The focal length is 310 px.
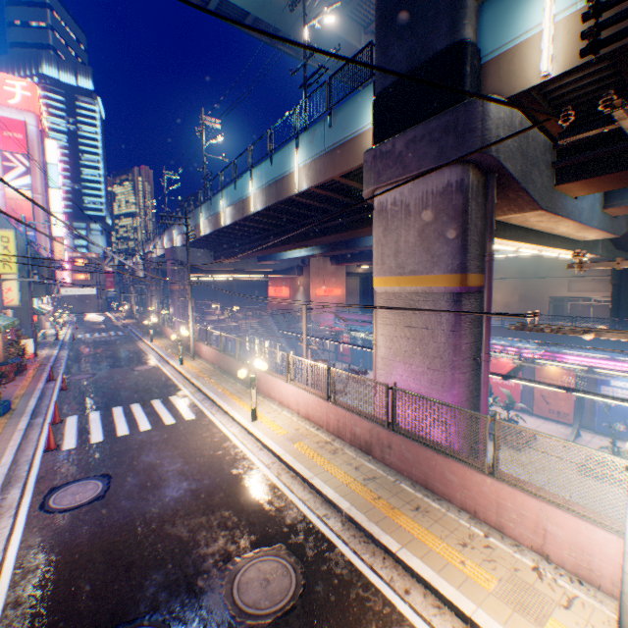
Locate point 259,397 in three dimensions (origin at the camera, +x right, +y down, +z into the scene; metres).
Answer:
(-2.38, 3.67, 13.74)

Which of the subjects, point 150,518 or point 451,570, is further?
point 150,518

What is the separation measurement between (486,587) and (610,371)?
46.1 feet

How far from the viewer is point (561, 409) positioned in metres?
24.2

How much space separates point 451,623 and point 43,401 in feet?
56.0

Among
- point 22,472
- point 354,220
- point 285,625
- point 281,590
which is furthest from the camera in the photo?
point 354,220

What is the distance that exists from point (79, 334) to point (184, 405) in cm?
3057

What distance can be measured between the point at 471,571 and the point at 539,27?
11.1 metres

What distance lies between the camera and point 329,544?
614 centimetres

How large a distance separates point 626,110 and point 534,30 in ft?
23.5

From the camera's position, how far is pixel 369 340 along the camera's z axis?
4062cm

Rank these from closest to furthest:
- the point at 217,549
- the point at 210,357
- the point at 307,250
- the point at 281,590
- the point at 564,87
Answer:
the point at 281,590
the point at 217,549
the point at 564,87
the point at 210,357
the point at 307,250

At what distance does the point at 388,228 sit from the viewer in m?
9.86

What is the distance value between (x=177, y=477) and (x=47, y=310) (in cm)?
3294

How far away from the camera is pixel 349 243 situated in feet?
82.8

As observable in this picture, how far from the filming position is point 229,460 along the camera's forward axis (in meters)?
9.16

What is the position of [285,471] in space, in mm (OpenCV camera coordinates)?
(-789, 4291, 8555)

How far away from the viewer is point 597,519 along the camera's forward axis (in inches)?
191

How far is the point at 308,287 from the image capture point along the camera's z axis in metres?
43.6

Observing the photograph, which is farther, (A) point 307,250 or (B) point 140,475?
(A) point 307,250

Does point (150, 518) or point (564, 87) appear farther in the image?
point (564, 87)

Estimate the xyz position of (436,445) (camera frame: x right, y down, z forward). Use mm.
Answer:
(2752, 2973, 7074)

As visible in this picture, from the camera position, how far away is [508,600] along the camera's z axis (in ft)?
15.8
